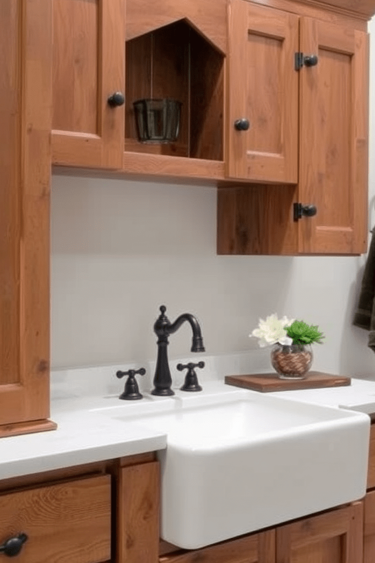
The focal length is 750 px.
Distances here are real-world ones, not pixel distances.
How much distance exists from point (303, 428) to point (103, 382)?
650 mm

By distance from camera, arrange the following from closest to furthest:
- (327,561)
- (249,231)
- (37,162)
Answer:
1. (37,162)
2. (327,561)
3. (249,231)

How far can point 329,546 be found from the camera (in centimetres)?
196

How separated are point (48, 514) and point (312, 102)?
1430 mm

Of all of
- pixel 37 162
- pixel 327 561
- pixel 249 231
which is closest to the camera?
pixel 37 162

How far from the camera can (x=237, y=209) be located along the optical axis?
7.85 feet

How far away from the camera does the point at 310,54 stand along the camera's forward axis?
88.0 inches

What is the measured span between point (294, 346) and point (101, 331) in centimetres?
61

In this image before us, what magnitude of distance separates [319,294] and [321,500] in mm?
1039

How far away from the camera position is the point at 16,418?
155 centimetres

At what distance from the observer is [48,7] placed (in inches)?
61.2

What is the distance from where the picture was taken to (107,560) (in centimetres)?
152

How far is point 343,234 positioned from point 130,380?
819 mm

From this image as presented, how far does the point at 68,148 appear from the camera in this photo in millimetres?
1750

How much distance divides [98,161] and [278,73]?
0.70 meters

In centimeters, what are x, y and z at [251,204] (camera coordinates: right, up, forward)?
(20, 24, 237)

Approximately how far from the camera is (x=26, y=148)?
5.03 feet

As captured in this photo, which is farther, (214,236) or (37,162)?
(214,236)

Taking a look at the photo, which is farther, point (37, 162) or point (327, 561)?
point (327, 561)

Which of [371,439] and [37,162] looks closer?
[37,162]

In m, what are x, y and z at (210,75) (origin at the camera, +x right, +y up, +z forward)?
(0.06, 0.58, 2.13)

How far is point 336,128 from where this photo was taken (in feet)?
7.64

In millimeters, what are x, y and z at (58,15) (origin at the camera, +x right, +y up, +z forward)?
(-302, 620, 1732)
